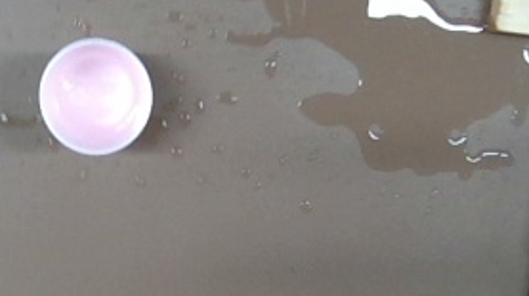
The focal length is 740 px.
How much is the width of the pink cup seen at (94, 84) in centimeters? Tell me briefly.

About 7.5 centimetres, judging by the image.

